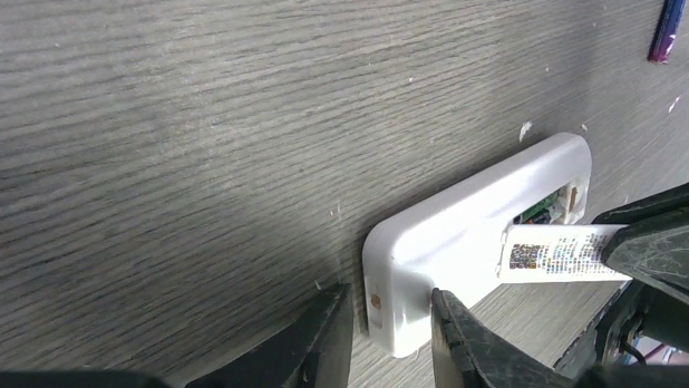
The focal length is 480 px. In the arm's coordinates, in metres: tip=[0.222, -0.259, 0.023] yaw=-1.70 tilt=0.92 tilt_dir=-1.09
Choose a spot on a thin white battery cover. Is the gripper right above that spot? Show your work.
Thin white battery cover: at (555, 253)
Spot straight below the gripper: (387, 296)
Error right in the image ≈ 0.069 m
Error up in the image ≈ -0.001 m
Image right, in the arm's axes = (cos(yaw), sin(yaw)) = (cos(-1.70), sin(-1.70)) = (-0.129, -0.992)
Image up, in the arm's axes = (-sin(yaw), cos(yaw)) = (0.992, -0.129)
Move = error right · image right + error up · image up = 0.069 · (-0.129, -0.992) + (-0.001) · (0.992, -0.129) = (-0.010, -0.068) m
New position = tip + move = (0.222, -0.259) + (-0.010, -0.068) = (0.212, -0.327) m
Length of the move = √((-0.010)² + (-0.068)²) = 0.069 m
Lined up (within 0.02 m)? 0.069 ≥ 0.02, so no
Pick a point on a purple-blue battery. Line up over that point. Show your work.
Purple-blue battery: at (668, 22)
Spot straight below the gripper: (387, 296)
Error right in the image ≈ 0.241 m
Error up in the image ≈ 0.083 m
Image right, in the arm's axes = (cos(yaw), sin(yaw)) = (cos(-1.70), sin(-1.70)) = (-0.129, -0.992)
Image up, in the arm's axes = (-sin(yaw), cos(yaw)) = (0.992, -0.129)
Move = error right · image right + error up · image up = 0.241 · (-0.129, -0.992) + 0.083 · (0.992, -0.129) = (0.051, -0.250) m
New position = tip + move = (0.222, -0.259) + (0.051, -0.250) = (0.273, -0.509) m
Length of the move = √(0.051² + (-0.250)²) = 0.255 m
Already lined up (within 0.02 m)? 0.255 ≥ 0.02, so no
